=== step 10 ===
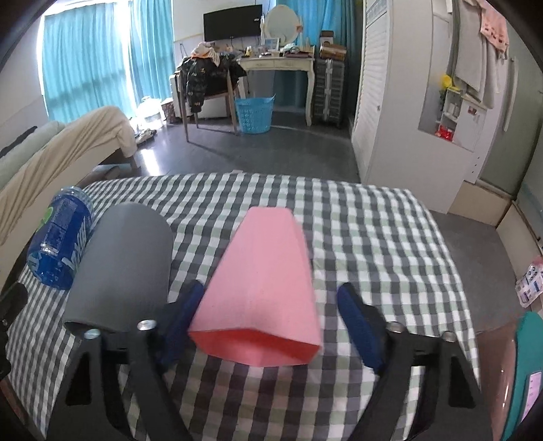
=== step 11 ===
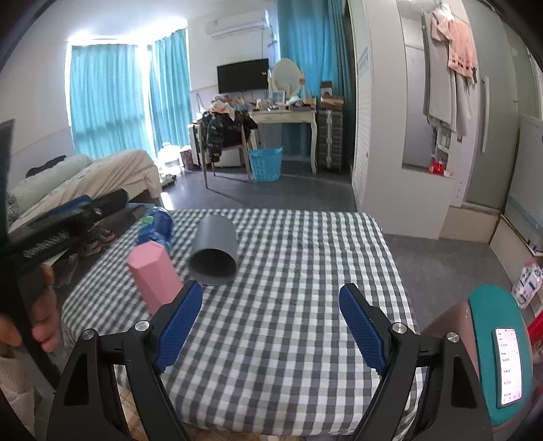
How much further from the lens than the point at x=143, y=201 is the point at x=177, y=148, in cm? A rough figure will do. 102
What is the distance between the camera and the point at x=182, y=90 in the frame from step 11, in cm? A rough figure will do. 262
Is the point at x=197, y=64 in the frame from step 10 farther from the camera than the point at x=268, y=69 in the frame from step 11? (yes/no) No.
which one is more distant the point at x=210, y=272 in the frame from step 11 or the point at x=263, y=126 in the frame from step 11 point at x=263, y=126 in the frame from step 11
